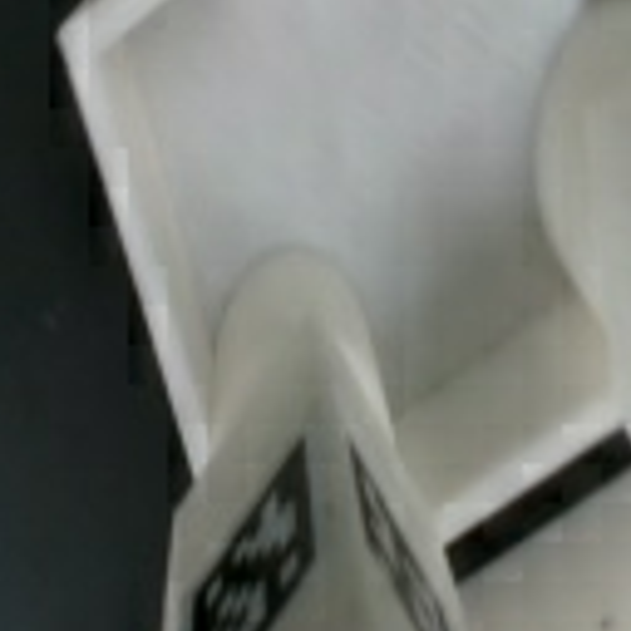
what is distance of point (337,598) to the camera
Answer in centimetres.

The depth is 7.9 cm.

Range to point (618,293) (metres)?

Depth: 0.128 m.

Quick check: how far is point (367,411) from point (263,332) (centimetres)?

2.5 cm

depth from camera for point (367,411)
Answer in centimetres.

About 12.4 cm from the camera.

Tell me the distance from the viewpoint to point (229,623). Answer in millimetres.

Estimated at 94 mm.

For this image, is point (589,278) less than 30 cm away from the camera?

Yes.

